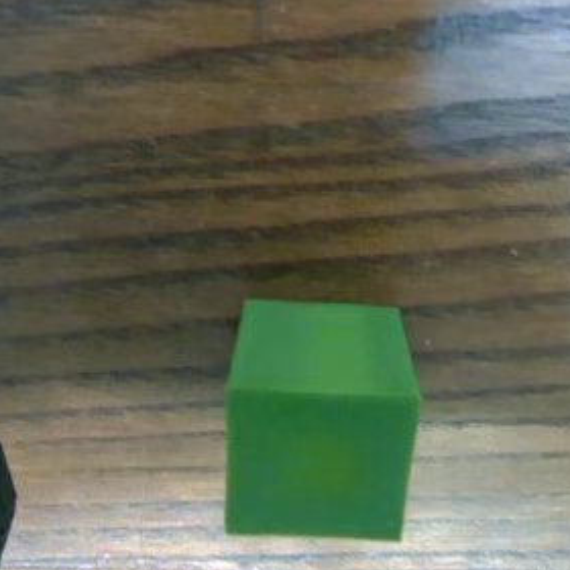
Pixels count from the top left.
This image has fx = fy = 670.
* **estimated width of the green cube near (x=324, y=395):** 25 mm
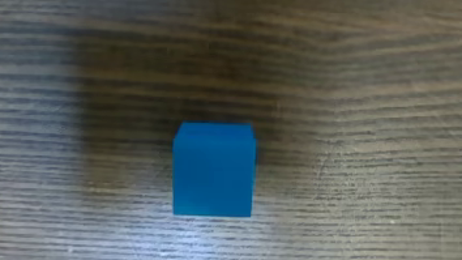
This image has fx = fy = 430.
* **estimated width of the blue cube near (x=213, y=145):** 25 mm
